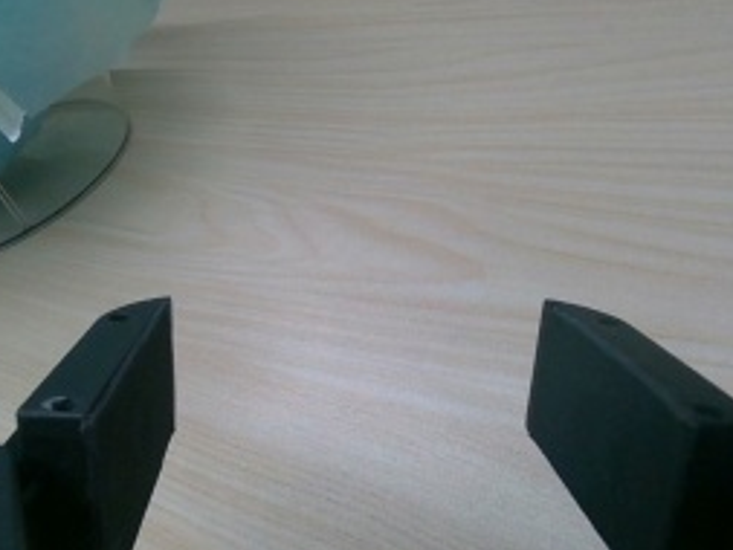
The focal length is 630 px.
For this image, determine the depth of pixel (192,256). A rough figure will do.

About 23cm.

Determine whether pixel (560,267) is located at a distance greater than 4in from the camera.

Yep.

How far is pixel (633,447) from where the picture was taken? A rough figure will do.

About 8cm.

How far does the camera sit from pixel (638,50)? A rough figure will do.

About 26cm.

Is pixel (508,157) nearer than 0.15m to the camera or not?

Nope.

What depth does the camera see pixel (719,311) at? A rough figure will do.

About 17cm.

